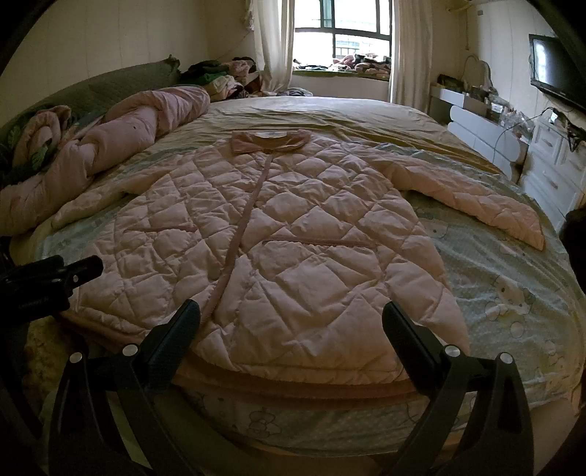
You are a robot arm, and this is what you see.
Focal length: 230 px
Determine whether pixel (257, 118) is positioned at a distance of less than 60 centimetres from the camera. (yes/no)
no
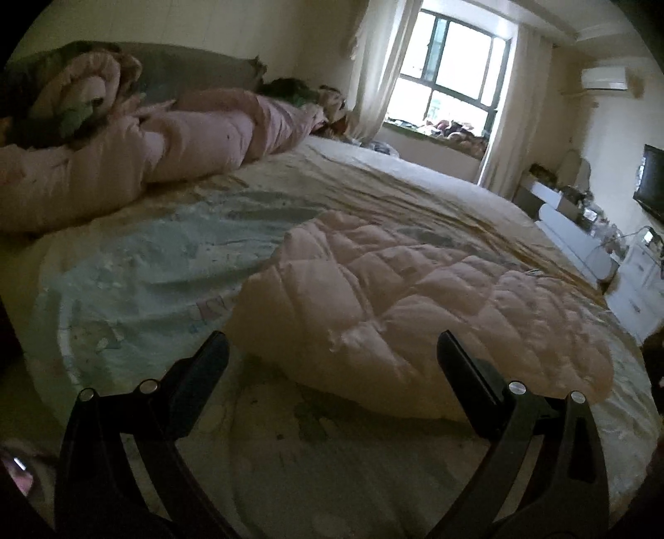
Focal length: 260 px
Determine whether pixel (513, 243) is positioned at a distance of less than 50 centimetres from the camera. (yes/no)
no
